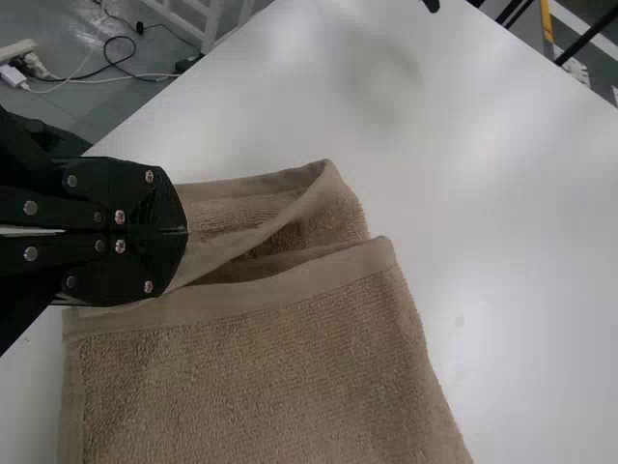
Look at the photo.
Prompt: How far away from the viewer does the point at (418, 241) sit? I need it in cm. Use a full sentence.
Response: Looking through the camera, the point at (418, 241) is about 32.8cm away.

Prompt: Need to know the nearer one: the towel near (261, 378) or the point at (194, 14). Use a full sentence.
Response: Between the point at (194, 14) and the towel near (261, 378), the nearer to the camera turns out to be the towel near (261, 378).

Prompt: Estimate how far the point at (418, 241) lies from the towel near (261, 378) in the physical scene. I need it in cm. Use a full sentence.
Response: The segment joining the towel near (261, 378) and the point at (418, 241) has a length of 18.3cm.

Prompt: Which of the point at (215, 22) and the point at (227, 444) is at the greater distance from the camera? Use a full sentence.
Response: Of the pair the point at (215, 22) and the point at (227, 444), the one farther out is the point at (215, 22).

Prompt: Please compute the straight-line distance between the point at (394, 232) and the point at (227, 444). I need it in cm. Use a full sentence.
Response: The distance separating the point at (394, 232) and the point at (227, 444) is roughly 20.2cm.

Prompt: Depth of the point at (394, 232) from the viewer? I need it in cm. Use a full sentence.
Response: The image puts the point at (394, 232) at a depth of 32.1cm.

